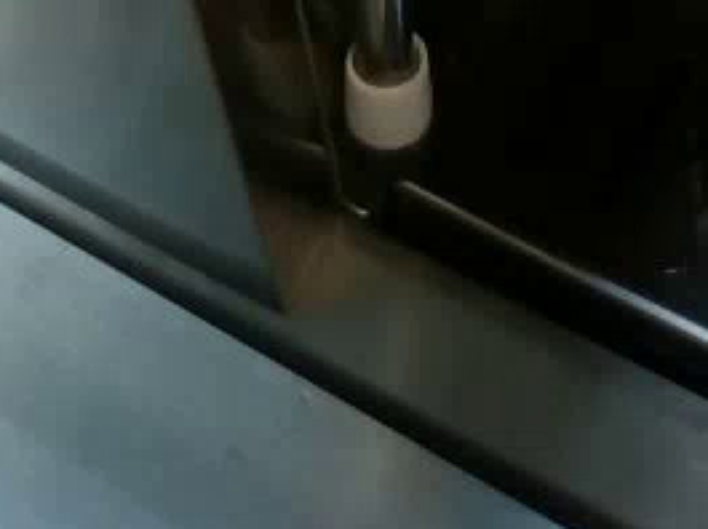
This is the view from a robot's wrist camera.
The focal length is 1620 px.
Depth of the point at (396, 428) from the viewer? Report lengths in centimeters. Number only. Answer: 25.4
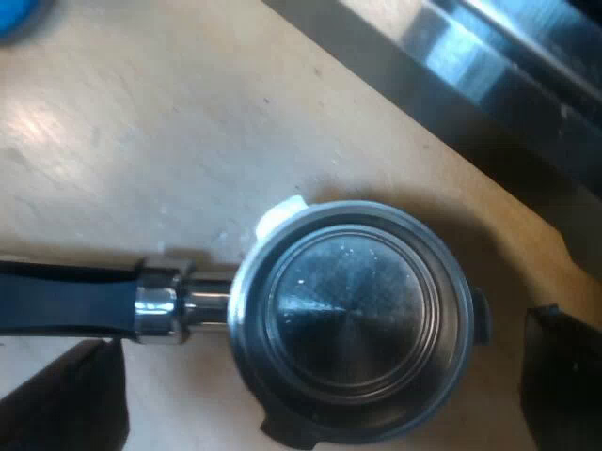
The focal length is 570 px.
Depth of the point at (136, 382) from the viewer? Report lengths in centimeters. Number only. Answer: 18.7
